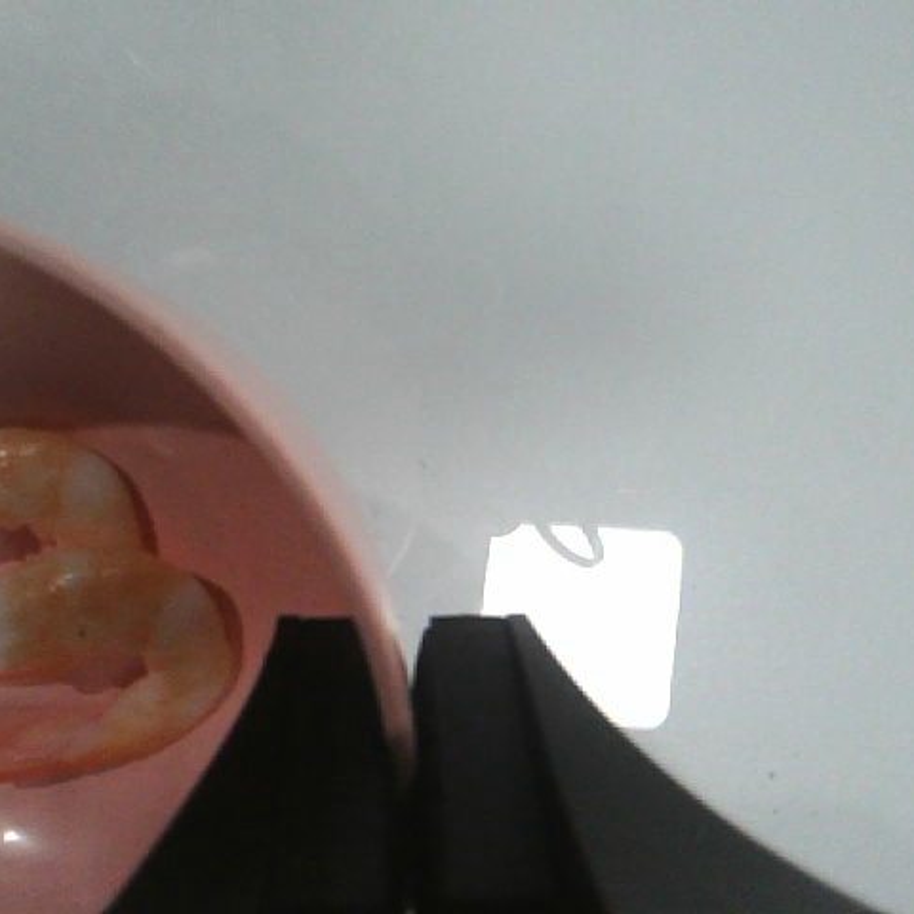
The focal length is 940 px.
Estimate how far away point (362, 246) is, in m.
0.208
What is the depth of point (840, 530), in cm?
21.5
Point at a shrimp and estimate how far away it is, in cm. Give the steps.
Pixel: (0, 480)
Endpoints: (18, 428), (20, 527)
Apparent span = √((20 − 18)² + (527 − 428)²) = 99 px
True span ≈ 1.7 cm
Distance = focal length × true span / apparent span = 940 × 1.7 / 99 = 16.1 cm
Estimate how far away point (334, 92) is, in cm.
20.3
